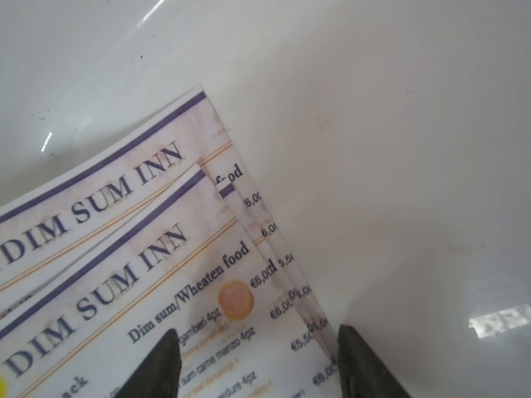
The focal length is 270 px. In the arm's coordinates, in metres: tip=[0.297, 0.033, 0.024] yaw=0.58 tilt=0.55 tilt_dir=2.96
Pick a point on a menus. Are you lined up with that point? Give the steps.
Menus: pixel (145, 247)
Spot straight below the gripper: (270, 333)
Error right in the image ≈ -0.049 m
Error up in the image ≈ 0.030 m
Image right, in the arm's axes = (cos(yaw), sin(yaw)) = (cos(0.58), sin(0.58)) = (0.836, 0.548)
Image up, in the arm's axes = (-sin(yaw), cos(yaw)) = (-0.548, 0.836)
Move = error right × image right + error up × image up = -0.049 × (0.836, 0.548) + 0.030 × (-0.548, 0.836) = (-0.057, -0.002) m
Target = tip + move = (0.297, 0.033) + (-0.057, -0.002) = (0.240, 0.031) m
Length of the move = √((-0.057)² + (-0.002)²) = 0.057 m
Lined up (within 0.02 m)? 0.057 ≥ 0.02, so no
